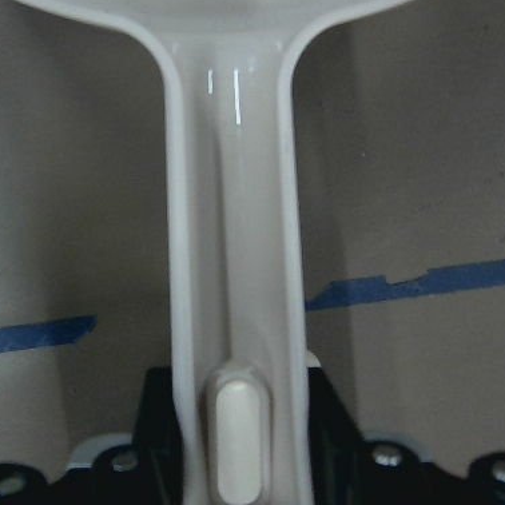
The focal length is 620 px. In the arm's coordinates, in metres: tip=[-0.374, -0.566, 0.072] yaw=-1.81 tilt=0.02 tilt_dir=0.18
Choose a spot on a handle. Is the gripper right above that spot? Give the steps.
Handle: pixel (238, 298)
Spot straight below the gripper: (222, 318)
Offset right in the picture ≈ 0.001 m
Offset up in the picture ≈ 0.028 m
Picture right, in the arm's axes = (cos(yaw), sin(yaw)) = (cos(-1.81), sin(-1.81)) = (-0.237, -0.972)
Picture up, in the arm's axes = (-sin(yaw), cos(yaw)) = (0.972, -0.237)
Move = offset right × picture right + offset up × picture up = 0.001 × (-0.237, -0.972) + 0.028 × (0.972, -0.237) = (0.027, -0.008) m
New position = tip + move = (-0.374, -0.566) + (0.027, -0.008) = (-0.347, -0.574) m
Length of the move = √(0.027² + (-0.008)²) = 0.028 m
Lined up (within 0.02 m)? 0.028 ≥ 0.02, so no
